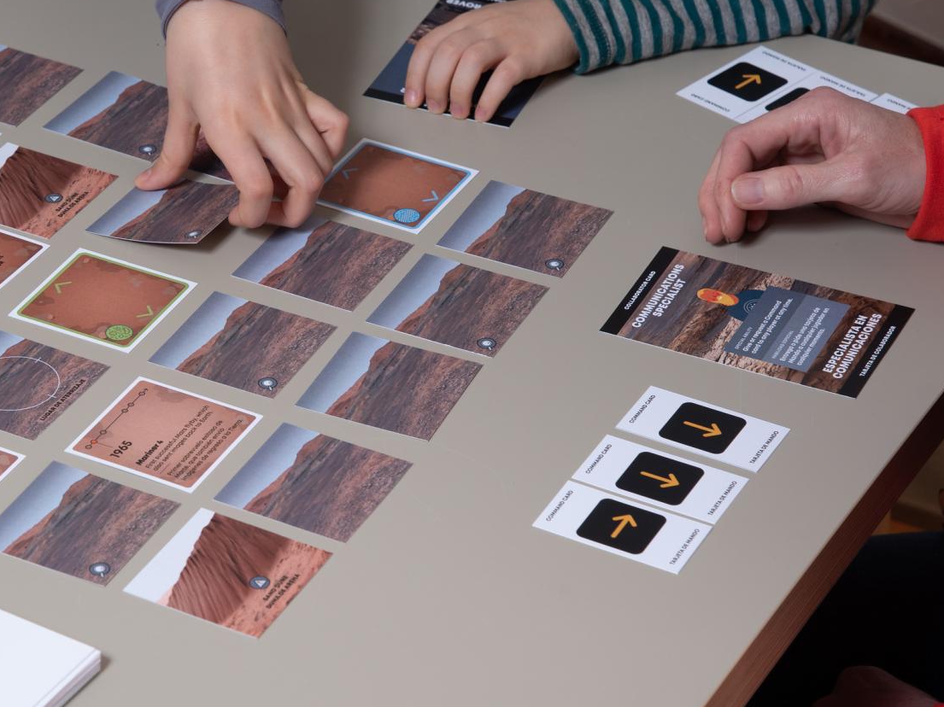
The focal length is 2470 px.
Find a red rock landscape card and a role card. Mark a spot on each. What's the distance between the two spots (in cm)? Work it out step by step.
Red rock landscape card: at (228, 573), depth ≈ 102.5 cm
Role card: at (759, 321), depth ≈ 113.0 cm
Gap across the image ≈ 26.3 cm
Depth gap = 113.0 - 102.5 = 10.5 cm
Total distance = √(gap across the image² + depth gap²) = √(26.3² + 10.5²) = 28.3 cm
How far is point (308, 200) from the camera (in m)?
1.179
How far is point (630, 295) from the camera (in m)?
1.146
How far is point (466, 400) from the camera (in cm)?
109.6
